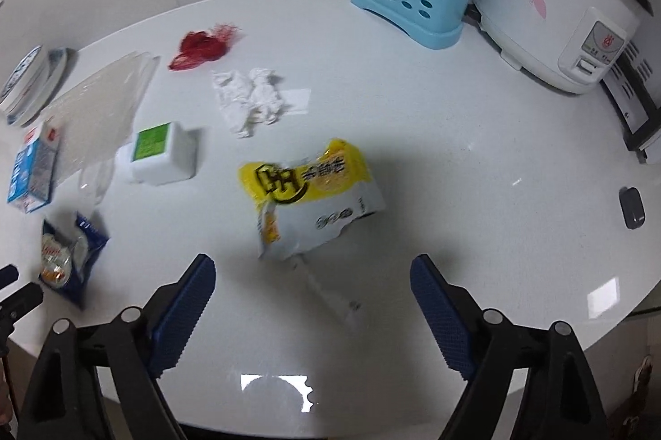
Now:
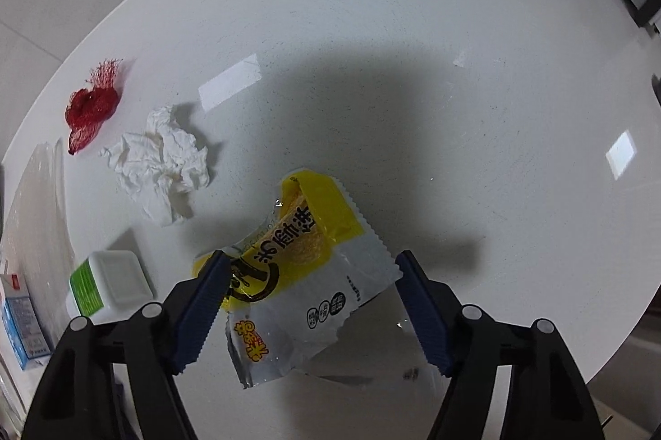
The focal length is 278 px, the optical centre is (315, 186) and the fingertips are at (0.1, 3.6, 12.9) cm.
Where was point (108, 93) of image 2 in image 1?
[220, 45]
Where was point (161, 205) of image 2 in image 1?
[240, 117]
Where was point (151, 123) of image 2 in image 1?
[253, 73]
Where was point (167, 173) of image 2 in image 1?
[251, 104]
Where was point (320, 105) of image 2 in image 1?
[358, 111]
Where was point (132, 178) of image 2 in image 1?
[225, 96]
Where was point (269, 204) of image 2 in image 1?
[310, 150]
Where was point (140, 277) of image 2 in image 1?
[189, 158]
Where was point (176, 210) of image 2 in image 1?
[246, 126]
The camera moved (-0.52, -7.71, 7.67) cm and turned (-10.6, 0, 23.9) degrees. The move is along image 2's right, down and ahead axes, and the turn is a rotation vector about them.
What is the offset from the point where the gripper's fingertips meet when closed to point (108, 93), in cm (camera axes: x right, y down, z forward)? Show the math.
Same point in image 1: (220, 45)
Lens distortion: too large to triangulate
Depth by eye ~ 17.4 cm
Right of the camera ~ -17.2 cm
Down from the camera ~ -7.7 cm
From the fingertips = (right, down, depth) - fingertips = (-17.2, -7.7, 17.4) - (0.1, 3.6, 12.9) = (-17.3, -11.3, 4.5) cm
Between the fingers? no
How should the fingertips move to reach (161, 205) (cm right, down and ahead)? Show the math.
Same point in image 1: (240, 117)
Lens distortion: large, but it mostly cancels out here
Without the rotation = (240, 117) rotated by (10.6, 0, -23.9) degrees = (202, 100)
Shift in y = 100 - 205 = -105 px
Pixels from centre = 100 - 186 = -86 px
Depth = (focal length * move down - pixels from centre * move ahead) / shift = (278 * (-7.71) - (-86) * 7.67) / (-105) = (-2143.38 - (-659.62)) / (-105) = -1483.76 / (-105) = 14.1 cm
Right of the camera ~ -8.8 cm
Down from the camera ~ 1.1 cm
From the fingertips = (right, down, depth) - fingertips = (-8.8, 1.1, 14.1) - (0.1, 3.6, 12.9) = (-8.9, -2.5, 1.2) cm
Between the fingers? no
